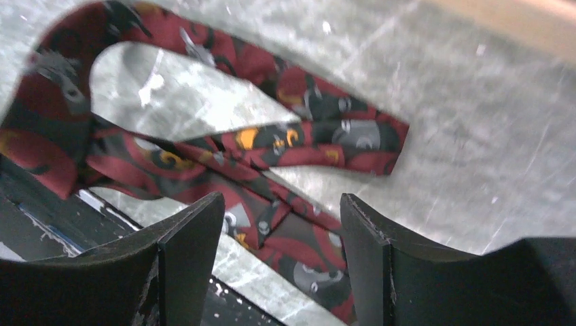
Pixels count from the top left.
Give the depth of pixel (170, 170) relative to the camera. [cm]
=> 21.1 centimetres
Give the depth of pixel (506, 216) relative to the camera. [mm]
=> 191 millimetres
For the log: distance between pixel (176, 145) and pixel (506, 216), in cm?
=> 23.3 centimetres
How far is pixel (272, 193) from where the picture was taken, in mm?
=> 225 millimetres
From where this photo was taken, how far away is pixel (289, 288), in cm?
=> 24.4 centimetres
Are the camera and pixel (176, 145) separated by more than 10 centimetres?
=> Yes
